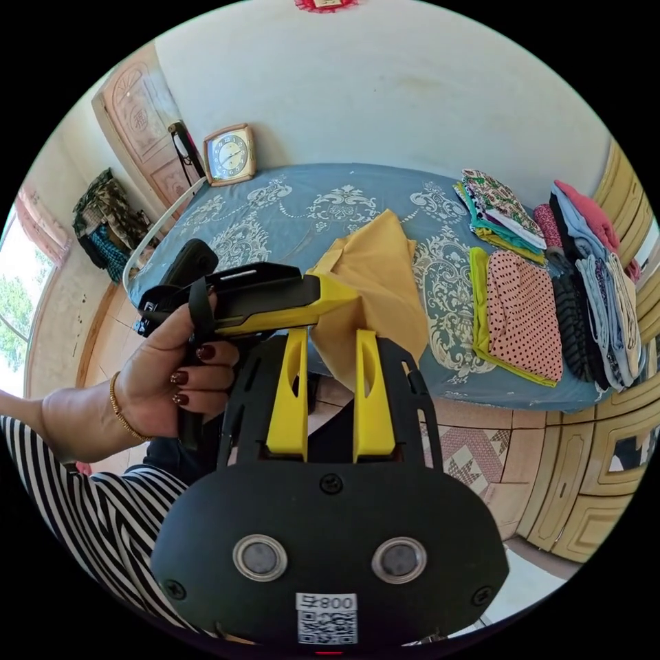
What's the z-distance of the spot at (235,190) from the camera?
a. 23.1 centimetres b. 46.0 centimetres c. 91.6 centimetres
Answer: c.
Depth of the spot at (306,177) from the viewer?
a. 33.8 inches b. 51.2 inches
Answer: a.
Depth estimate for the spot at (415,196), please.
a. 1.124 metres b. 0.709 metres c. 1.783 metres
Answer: b.
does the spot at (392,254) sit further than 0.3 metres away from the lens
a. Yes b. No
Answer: a.
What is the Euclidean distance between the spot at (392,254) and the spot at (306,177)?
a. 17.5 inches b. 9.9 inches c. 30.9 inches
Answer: c.
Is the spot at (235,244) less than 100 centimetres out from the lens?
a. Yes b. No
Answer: a.
